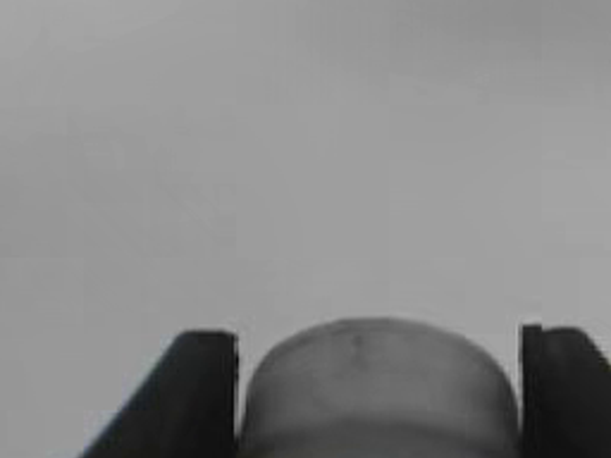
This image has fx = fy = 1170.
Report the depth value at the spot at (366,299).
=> 34 centimetres
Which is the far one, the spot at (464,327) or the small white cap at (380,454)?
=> The spot at (464,327)
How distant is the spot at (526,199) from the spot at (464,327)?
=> 5 centimetres
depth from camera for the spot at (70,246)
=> 31 centimetres
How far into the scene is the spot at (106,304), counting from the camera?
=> 32 centimetres
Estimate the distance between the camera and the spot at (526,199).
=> 32 centimetres
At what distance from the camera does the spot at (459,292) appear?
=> 34 centimetres
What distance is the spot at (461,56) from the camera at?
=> 30 centimetres
